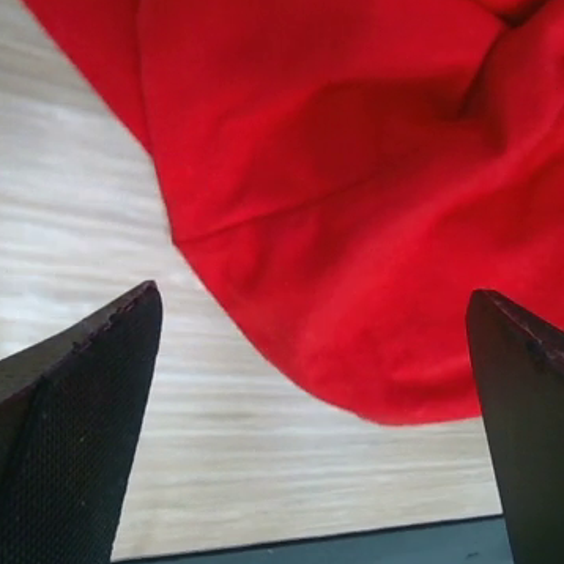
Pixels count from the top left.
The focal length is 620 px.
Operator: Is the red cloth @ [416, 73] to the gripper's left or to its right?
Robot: right
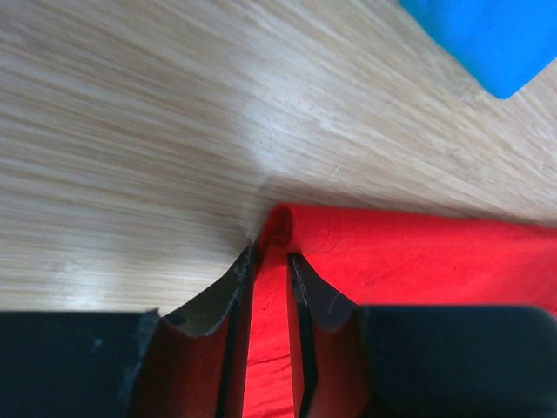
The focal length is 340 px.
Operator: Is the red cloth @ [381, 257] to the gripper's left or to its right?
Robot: right
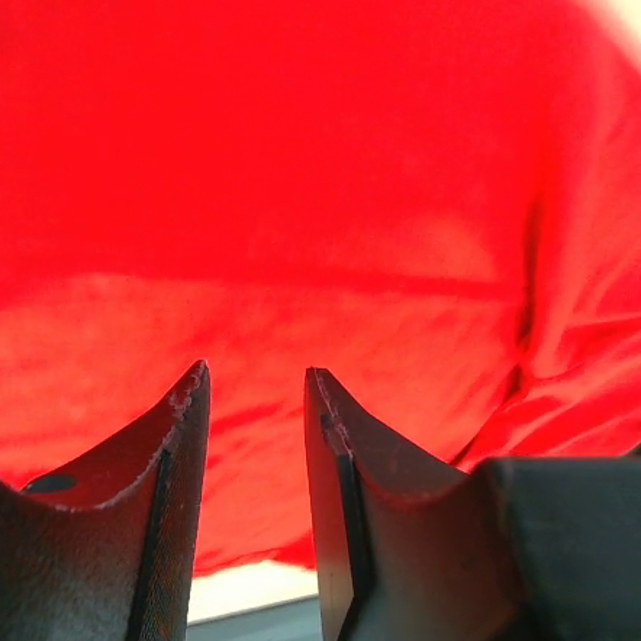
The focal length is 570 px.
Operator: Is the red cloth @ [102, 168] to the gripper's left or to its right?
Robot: left
